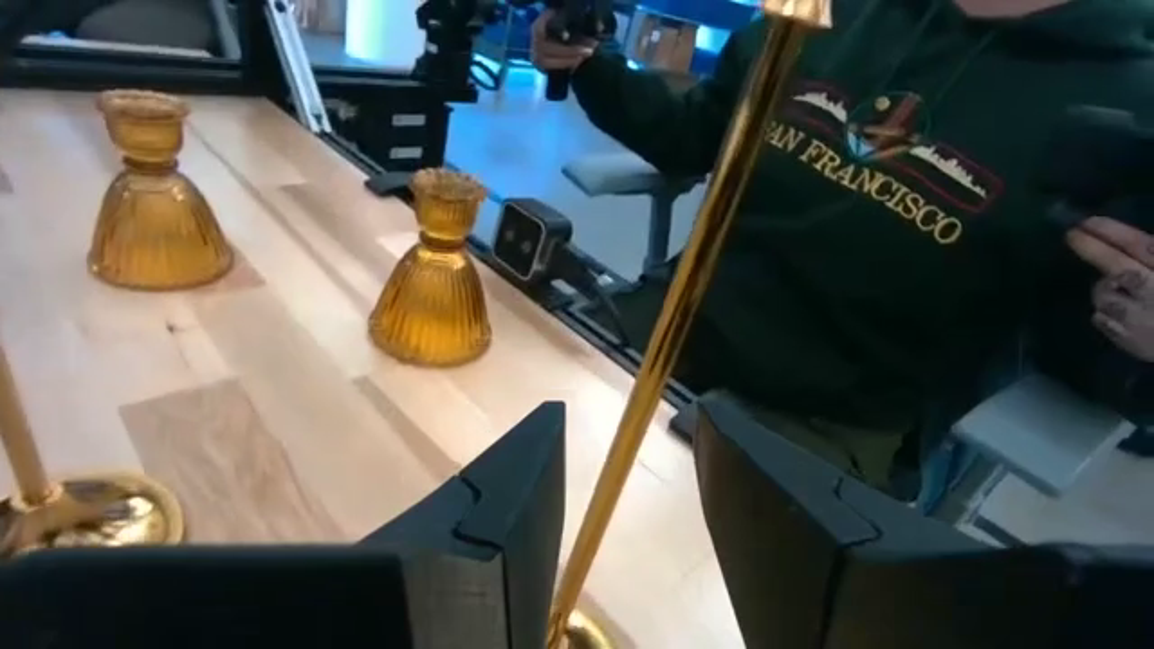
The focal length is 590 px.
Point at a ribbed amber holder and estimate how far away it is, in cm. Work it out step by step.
Position in the image: (430, 330)
Edges: (429, 170), (429, 365)
Apparent span = 365 - 170 = 195 px
True span ≈ 11.1 cm
Distance from the camera = focal length · true span / apparent span = 590 · 11.1 / 195 = 33.6 cm
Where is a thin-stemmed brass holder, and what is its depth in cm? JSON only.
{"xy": [751, 116], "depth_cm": 9.8}
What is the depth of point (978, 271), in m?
0.58
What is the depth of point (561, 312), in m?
0.42
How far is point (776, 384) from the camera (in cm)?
70.6
